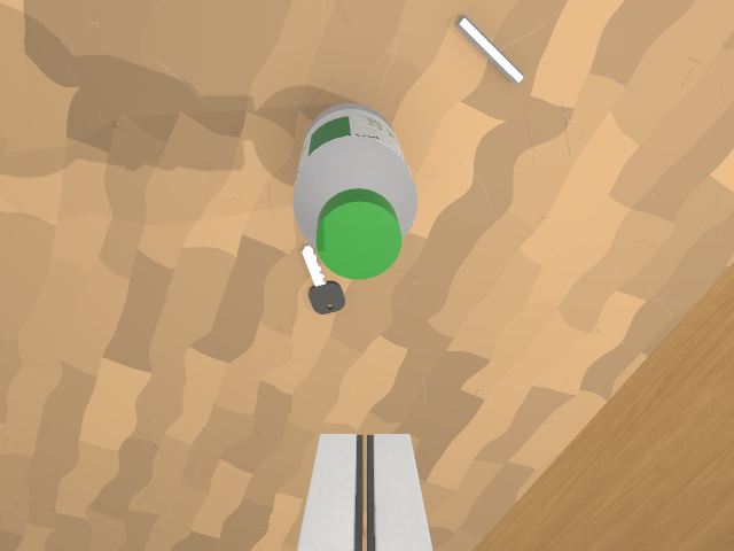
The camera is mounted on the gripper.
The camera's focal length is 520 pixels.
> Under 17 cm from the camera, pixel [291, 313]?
no
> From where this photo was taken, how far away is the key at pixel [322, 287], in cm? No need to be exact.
About 32 cm.
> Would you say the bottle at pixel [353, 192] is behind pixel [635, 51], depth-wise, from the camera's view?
no
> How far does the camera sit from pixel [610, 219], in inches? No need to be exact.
About 12 in.
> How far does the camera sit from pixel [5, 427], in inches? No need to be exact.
The camera is 14 in from pixel [5, 427].
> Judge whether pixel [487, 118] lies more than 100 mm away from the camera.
yes
